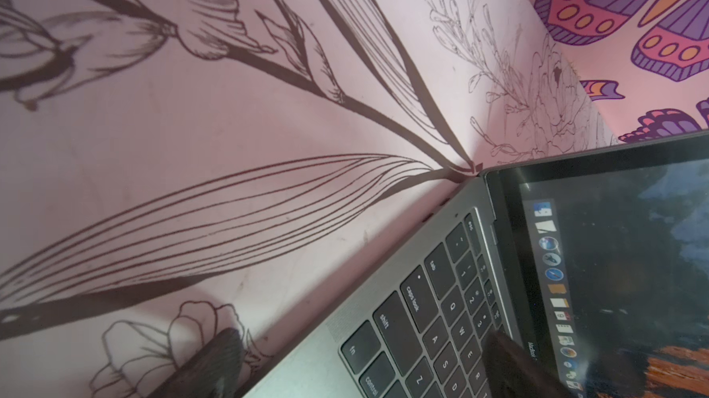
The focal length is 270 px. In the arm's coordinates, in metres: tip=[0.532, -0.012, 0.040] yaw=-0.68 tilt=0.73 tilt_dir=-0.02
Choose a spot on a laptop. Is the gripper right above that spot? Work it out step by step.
Laptop: pixel (590, 254)
Where the gripper would land: (338, 322)
Gap right in the image ~ 0.138 m
Gap up in the image ~ 0.016 m
Image right, in the arm's axes = (cos(yaw), sin(yaw)) = (cos(-0.68), sin(-0.68)) = (0.778, -0.629)
Image up, in the arm's axes = (-sin(yaw), cos(yaw)) = (0.629, 0.778)
Move = gap right * image right + gap up * image up = 0.138 * (0.778, -0.629) + 0.016 * (0.629, 0.778) = (0.117, -0.074) m
Target = tip + move = (0.532, -0.012) + (0.117, -0.074) = (0.649, -0.086) m
Length of the move = sqrt(0.117**2 + (-0.074)**2) = 0.138 m
Lined up (within 0.02 m)? 0.138 >= 0.02, so no
